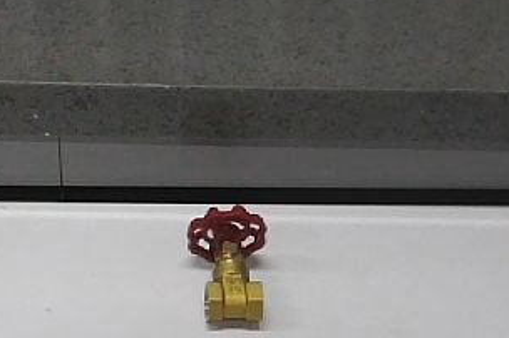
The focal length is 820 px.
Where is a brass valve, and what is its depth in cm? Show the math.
Pixel: (223, 238)
Edge pixels: (227, 211), (227, 320)
Apparent size = 320 - 211 = 109 px
Real size ≈ 7.2 cm
Distance from the camera = focal length * real size / apparent size = 820 * 7.2 / 109 = 54.2 cm
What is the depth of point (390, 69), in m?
0.563
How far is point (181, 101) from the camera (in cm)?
54.5
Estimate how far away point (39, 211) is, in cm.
59.2
